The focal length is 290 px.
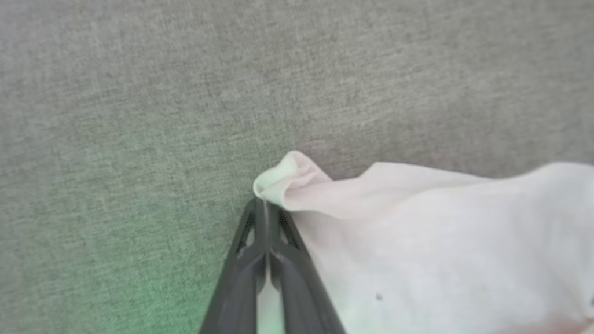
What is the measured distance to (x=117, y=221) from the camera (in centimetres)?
8.9

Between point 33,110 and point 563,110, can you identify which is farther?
point 563,110

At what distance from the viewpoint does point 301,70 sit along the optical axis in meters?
0.097

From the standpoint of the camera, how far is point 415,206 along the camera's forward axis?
97 millimetres

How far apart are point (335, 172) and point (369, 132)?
1.8cm

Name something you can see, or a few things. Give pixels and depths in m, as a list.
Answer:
- white sleeve (420, 241): 0.099 m

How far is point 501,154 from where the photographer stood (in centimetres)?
10.8

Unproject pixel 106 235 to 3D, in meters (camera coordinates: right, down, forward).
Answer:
(-0.063, 0.023, 0.089)

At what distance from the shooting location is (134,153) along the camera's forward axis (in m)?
0.090

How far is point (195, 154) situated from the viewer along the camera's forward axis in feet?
0.309

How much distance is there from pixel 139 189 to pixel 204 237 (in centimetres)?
2.7

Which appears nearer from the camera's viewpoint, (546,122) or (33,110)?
(33,110)

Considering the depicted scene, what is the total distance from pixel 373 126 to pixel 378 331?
7.1cm

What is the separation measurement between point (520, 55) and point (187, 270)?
5.41 inches

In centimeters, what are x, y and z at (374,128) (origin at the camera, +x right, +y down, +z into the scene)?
(2.7, -1.4, 10.3)

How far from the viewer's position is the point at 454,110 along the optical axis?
0.343 ft

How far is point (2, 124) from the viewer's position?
3.24 inches
